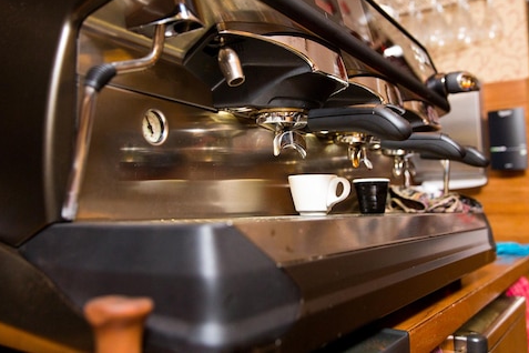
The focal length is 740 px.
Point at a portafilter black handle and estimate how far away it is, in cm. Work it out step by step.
Position in the image: (360, 121)
Opposite edges: (307, 117), (409, 124)
Apparent size = sqrt((409 - 307)**2 + (124 - 117)**2) = 102 px
True size ~ 13.6 cm
Distance = focal length * true size / apparent size = 740 * 13.6 / 102 = 98.7 cm
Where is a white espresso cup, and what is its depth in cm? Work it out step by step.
Position in the image: (317, 192)
Opposite edges: (292, 193), (349, 190)
Apparent size = sqrt((349 - 292)**2 + (193 - 190)**2) = 57 px
True size ~ 8.4 cm
Distance = focal length * true size / apparent size = 740 * 8.4 / 57 = 109.1 cm
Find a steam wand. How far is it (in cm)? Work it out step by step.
Position in the image: (88, 112)
Opposite edges: (61, 214), (161, 23)
Apparent size = sqrt((161 - 61)**2 + (214 - 23)**2) = 216 px
True size ~ 23.9 cm
Distance = focal length * true size / apparent size = 740 * 23.9 / 216 = 81.9 cm
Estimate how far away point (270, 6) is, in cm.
89.5
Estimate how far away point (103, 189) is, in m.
0.878
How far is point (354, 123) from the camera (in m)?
0.998
